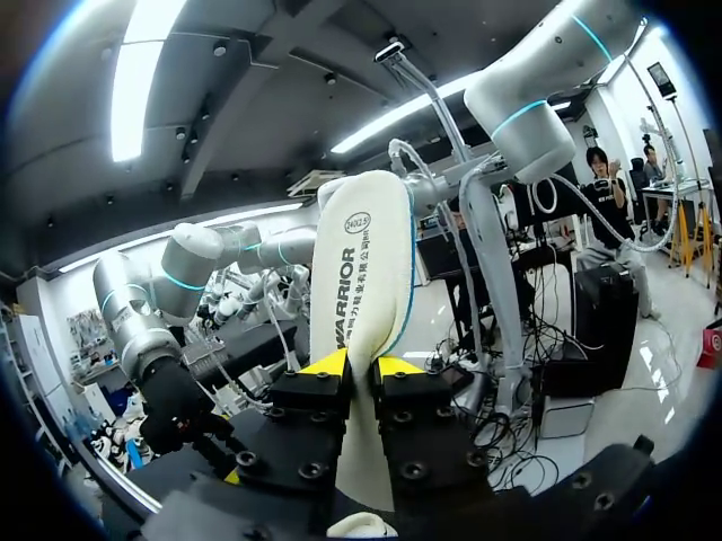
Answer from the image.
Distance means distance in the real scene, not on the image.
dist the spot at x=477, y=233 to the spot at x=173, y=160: 416.4 cm
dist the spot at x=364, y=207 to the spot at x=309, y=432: 12.6 cm
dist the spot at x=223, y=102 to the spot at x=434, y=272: 275.0 cm
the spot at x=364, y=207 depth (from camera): 14.8 cm
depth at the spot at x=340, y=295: 14.0 cm
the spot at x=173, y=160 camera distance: 259.9 cm
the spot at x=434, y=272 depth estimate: 129.0 cm
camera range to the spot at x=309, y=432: 6.5 cm
